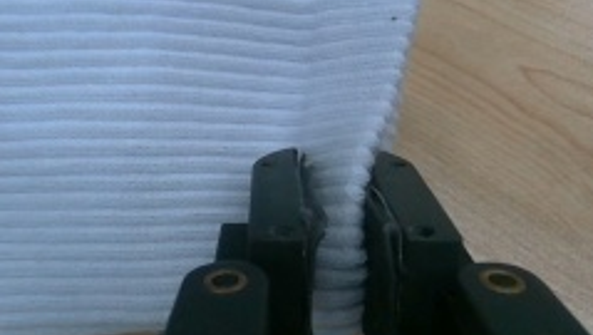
What's the depth to the white sock at pixel (93,165)?
A. 10cm B. 24cm C. 36cm D. 15cm
Answer:
A
distance from camera to the surface at (425,83)?
A. 26cm B. 13cm
Answer:
B
Quick sanity check: the surface at (224,38) more than 6.5cm out from the camera?
A. Yes B. No
Answer:
A
From this vantage point, how far off is the surface at (482,130)?
A. 9cm B. 13cm C. 27cm D. 18cm
Answer:
B
From where this photo was taken, how far away is the surface at (524,132)?
A. 22cm B. 13cm C. 7cm
Answer:
B
Say how much deeper the surface at (574,209) sits than the surface at (102,246).
A. 23cm B. 5cm C. 10cm D. 2cm
Answer:
D
Less than 20cm between the lens and the surface at (207,125)?
A. Yes B. No
Answer:
A
The white sock at pixel (93,165) from the surface at (524,132), distance?
A. 16cm B. 27cm C. 6cm D. 10cm
Answer:
D
